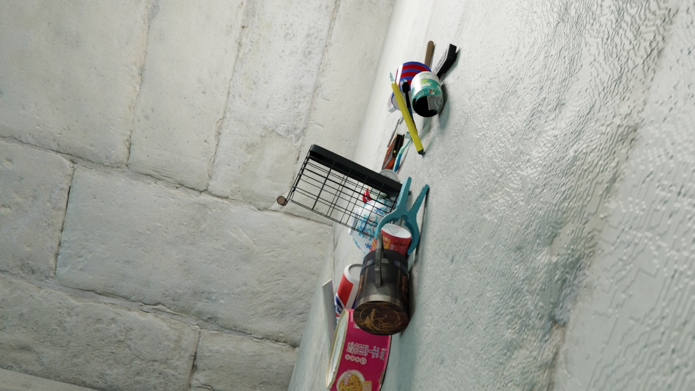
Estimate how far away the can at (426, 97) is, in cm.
89.8
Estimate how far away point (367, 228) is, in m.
1.123
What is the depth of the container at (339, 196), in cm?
100.9
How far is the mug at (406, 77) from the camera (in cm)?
103.8
